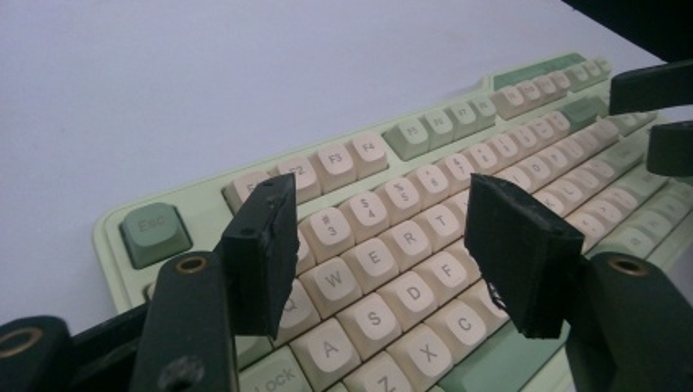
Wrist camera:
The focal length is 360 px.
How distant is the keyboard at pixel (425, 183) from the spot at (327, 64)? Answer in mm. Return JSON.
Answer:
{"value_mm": 151}
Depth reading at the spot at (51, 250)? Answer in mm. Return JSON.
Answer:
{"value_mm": 146}
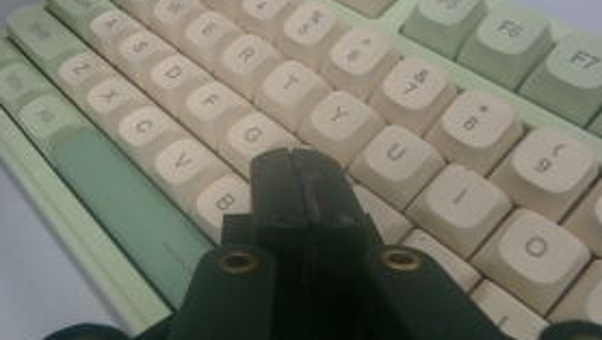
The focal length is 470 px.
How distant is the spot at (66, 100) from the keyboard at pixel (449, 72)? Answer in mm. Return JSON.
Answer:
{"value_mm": 119}
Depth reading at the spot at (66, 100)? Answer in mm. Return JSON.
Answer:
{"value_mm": 149}
